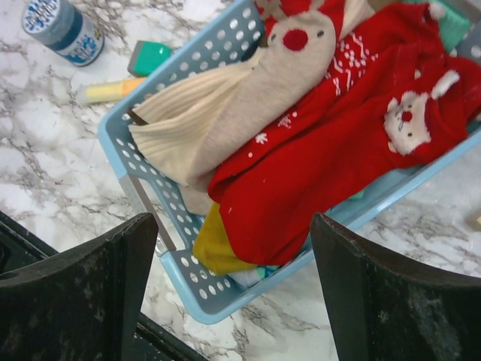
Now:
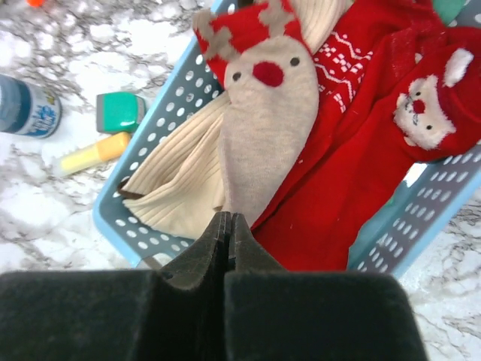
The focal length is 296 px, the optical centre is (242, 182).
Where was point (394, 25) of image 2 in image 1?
[403, 39]
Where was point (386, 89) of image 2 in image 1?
[382, 90]
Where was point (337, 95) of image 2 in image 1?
[336, 79]
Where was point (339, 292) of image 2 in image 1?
on the gripper
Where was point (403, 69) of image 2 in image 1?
[401, 79]
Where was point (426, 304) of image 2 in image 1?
hidden
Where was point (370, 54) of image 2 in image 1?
[376, 56]
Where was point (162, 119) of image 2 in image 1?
[186, 64]
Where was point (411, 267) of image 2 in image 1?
hidden
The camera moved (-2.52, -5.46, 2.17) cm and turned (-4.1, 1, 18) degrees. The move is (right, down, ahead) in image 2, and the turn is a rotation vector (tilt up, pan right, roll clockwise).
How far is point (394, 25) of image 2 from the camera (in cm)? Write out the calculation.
Match in image 1: (403, 39)
Lens distortion: small
Without the rotation = (403, 39) rotated by (4.1, -1, -18) degrees = (346, -31)
Shift in y = -31 - 25 = -56 px
Pixels from centre = -31 - 182 = -213 px
Depth = (focal length * move down - pixels from centre * move ahead) / shift = (296 * (-5.46) - (-213) * 2.17) / (-56) = (-1616.16 - (-462.21)) / (-56) = -1153.95 / (-56) = 20.6 cm
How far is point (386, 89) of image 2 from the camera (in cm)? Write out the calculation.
Match in image 1: (382, 90)
Lens distortion: small
Without the rotation = (382, 90) rotated by (4.1, -1, -18) degrees = (341, 28)
Shift in y = 28 - 89 = -61 px
Pixels from centre = 28 - 182 = -154 px
Depth = (focal length * move down - pixels from centre * move ahead) / shift = (296 * (-5.46) - (-154) * 2.17) / (-61) = (-1616.16 - (-334.18)) / (-61) = -1281.98 / (-61) = 21.0 cm
